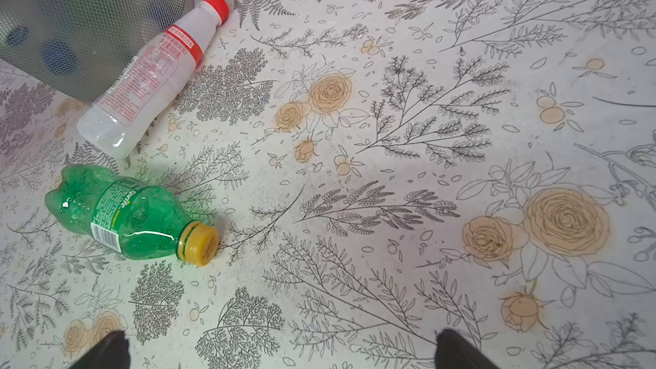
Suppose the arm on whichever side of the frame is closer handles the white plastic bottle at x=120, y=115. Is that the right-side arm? no
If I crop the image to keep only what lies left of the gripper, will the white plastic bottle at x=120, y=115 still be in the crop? yes
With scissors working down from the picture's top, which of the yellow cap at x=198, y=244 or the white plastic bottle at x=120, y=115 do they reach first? the white plastic bottle
